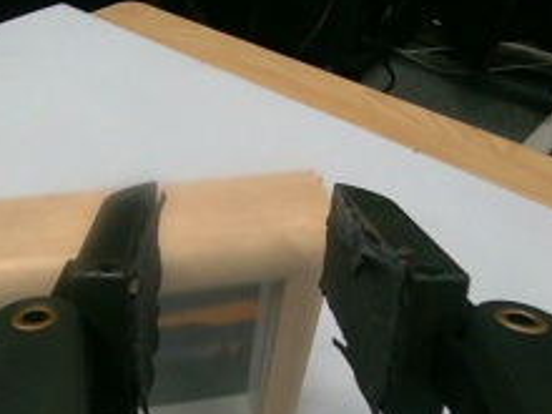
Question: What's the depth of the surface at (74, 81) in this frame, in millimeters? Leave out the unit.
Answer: 429

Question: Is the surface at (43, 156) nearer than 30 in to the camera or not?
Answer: Yes

